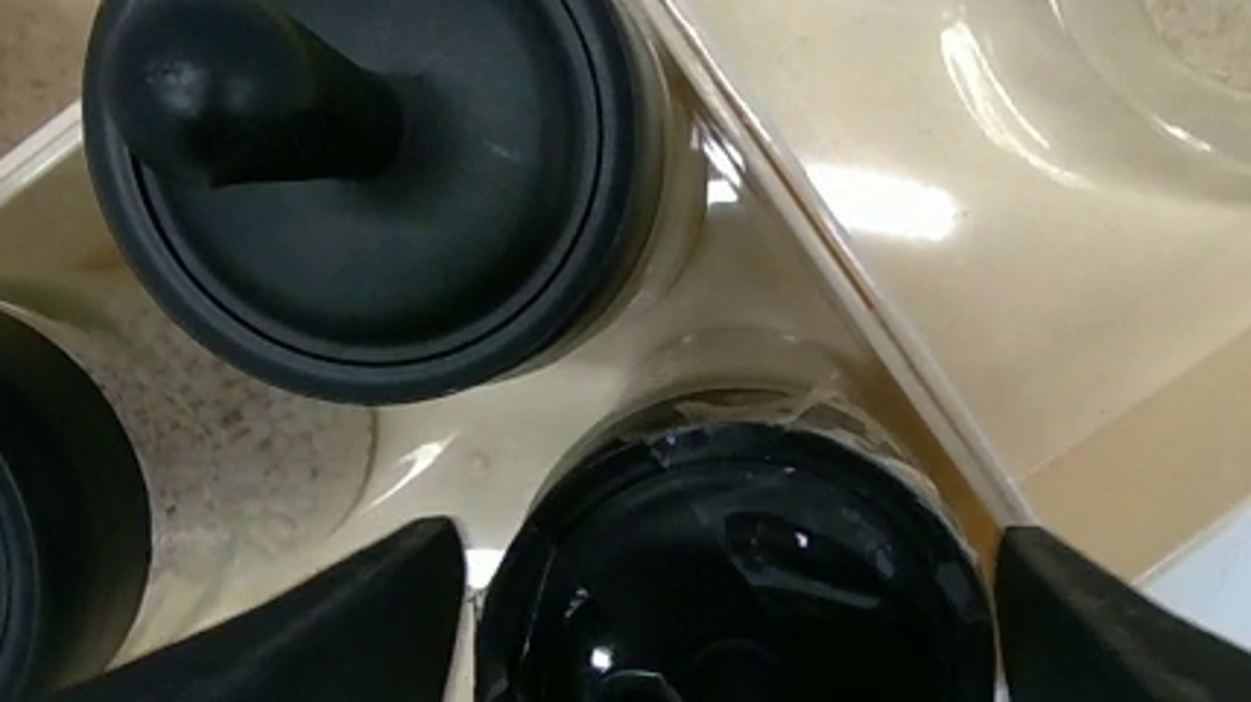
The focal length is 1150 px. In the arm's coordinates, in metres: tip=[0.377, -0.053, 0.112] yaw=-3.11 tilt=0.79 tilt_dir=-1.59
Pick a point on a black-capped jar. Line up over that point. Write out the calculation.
Black-capped jar: at (735, 691)
Spot straight below the gripper: (728, 547)
Offset right in the image ≈ 0.000 m
Offset up in the image ≈ -0.006 m
Image right, in the arm's axes = (cos(yaw), sin(yaw)) = (cos(-3.11), sin(-3.11)) = (-1.000, -0.032)
Image up, in the arm's axes = (-sin(yaw), cos(yaw)) = (0.032, -1.000)
Move = offset right × image right + offset up × image up = 0.000 × (-1.000, -0.032) + (-0.006) × (0.032, -1.000) = (0.000, 0.006) m
Target = tip + move = (0.377, -0.053) + (0.000, 0.006) = (0.377, -0.047) m
Distance to move = √(0.000² + 0.006²) = 0.006 m
Lined up already (within 0.02 m)? 0.006 < 0.02, so yes
